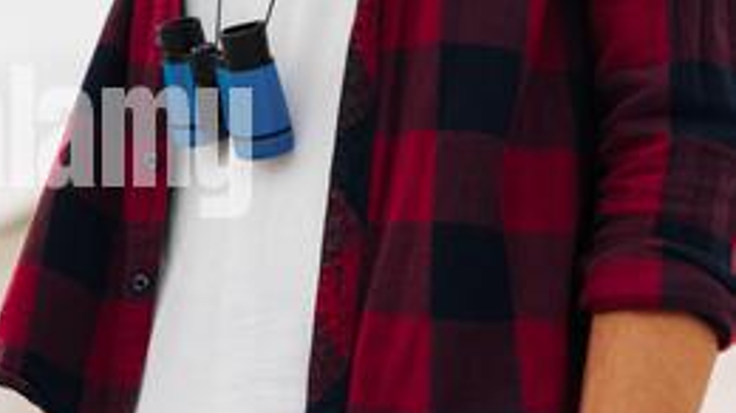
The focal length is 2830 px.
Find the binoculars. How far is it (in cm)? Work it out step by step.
Pixel: (225, 89)
Edge pixels: (165, 24), (284, 154)
Apparent span = √((284 − 165)² + (154 − 24)²) = 176 px
True span ≈ 13.1 cm
Depth = focal length × true span / apparent span = 2830 × 13.1 / 176 = 210.6 cm
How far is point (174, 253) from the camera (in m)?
2.173
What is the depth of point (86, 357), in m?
2.225
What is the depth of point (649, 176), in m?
1.937
